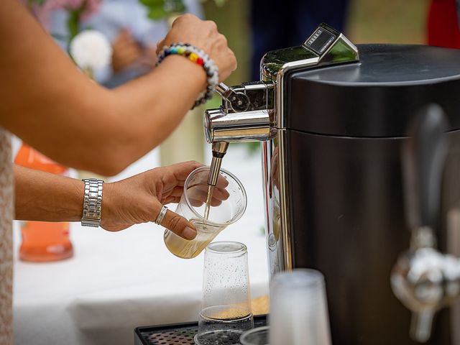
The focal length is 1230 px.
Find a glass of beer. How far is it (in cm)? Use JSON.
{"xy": [206, 210], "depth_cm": 148.7}
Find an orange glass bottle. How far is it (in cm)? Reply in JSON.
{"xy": [43, 231], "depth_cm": 191.4}
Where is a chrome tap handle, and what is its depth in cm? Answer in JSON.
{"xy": [423, 223], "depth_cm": 105.8}
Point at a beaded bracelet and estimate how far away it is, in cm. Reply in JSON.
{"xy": [197, 60], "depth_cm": 131.0}
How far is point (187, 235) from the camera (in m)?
1.462
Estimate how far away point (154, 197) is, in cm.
158.5
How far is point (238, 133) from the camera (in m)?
1.397
